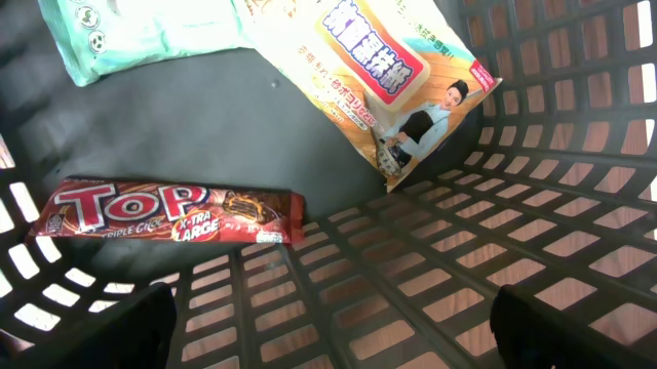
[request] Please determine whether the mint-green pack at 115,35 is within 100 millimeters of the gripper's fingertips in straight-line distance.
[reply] no
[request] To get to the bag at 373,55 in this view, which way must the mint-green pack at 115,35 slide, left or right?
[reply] right
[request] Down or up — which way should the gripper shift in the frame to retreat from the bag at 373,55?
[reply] down
